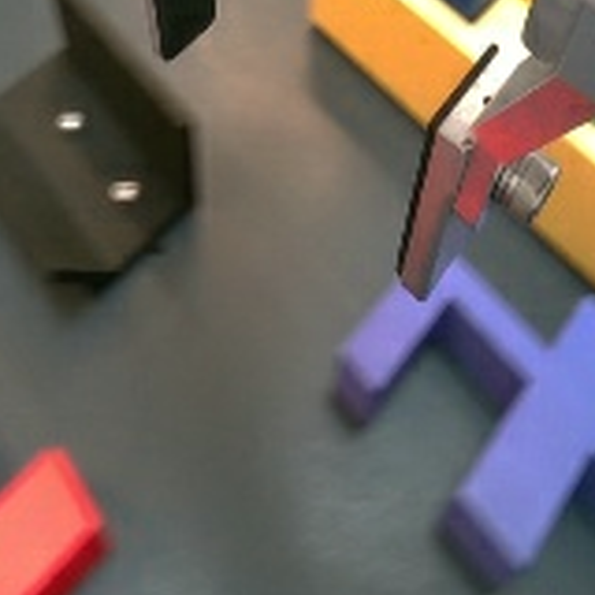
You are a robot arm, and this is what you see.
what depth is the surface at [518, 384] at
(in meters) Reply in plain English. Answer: Close to 0.262 meters.
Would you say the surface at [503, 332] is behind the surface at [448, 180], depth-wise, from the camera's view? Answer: Yep.
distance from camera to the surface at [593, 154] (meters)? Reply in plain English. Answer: It's about 0.274 meters away.
